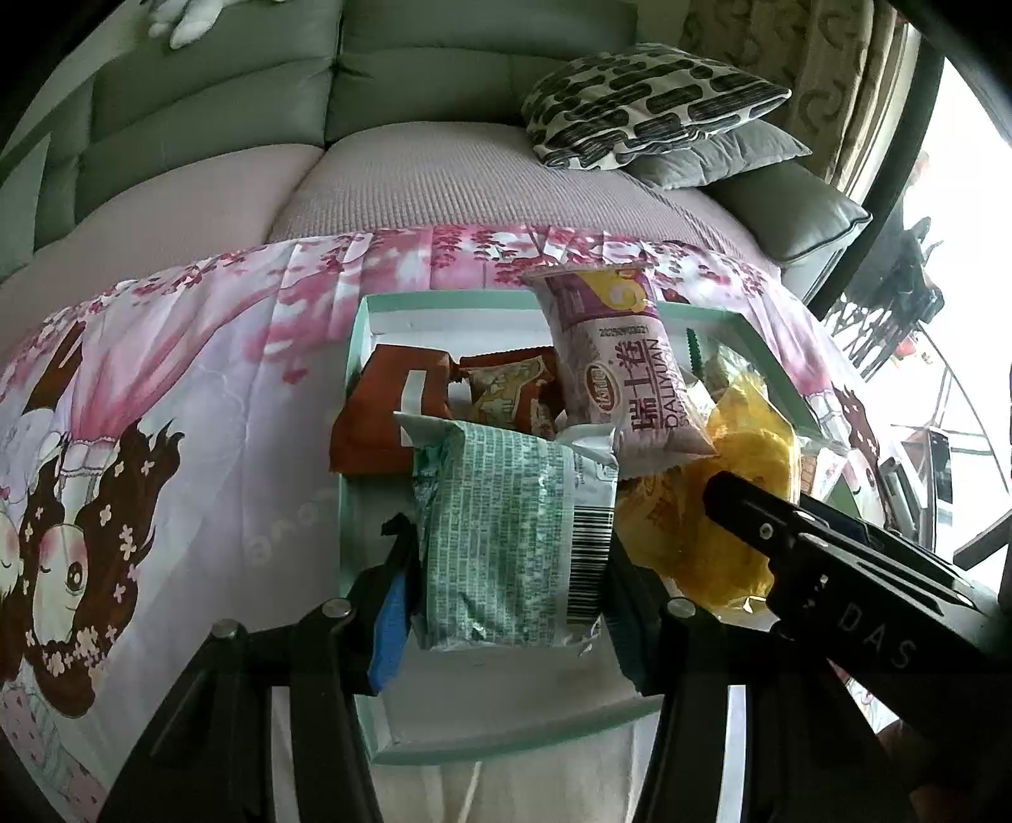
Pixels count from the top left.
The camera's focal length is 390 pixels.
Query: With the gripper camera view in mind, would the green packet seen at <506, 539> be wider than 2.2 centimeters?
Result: Yes.
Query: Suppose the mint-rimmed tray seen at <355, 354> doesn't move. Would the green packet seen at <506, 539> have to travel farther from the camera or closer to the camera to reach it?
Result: farther
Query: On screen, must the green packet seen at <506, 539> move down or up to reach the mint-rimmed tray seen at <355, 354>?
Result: up
